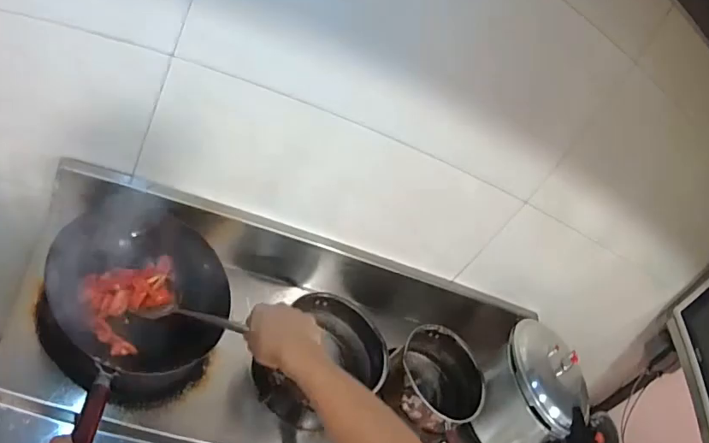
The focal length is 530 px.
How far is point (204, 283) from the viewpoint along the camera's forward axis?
0.865 metres

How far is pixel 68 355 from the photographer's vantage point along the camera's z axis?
2.410 feet

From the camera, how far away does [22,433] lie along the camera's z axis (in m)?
0.692

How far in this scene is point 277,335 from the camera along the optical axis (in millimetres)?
608

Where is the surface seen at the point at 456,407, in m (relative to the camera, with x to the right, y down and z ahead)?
(0.254, 0.402, 1.125)

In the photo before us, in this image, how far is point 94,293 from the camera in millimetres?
845

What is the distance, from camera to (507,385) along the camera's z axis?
3.997 feet

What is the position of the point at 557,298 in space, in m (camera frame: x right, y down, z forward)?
(0.590, 0.198, 1.397)

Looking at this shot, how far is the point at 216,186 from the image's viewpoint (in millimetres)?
979

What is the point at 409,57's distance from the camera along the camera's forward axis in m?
0.842

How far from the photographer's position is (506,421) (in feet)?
3.961

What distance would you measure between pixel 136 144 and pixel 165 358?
40.3 cm

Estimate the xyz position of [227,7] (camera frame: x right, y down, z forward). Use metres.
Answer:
(-0.177, -0.334, 0.752)
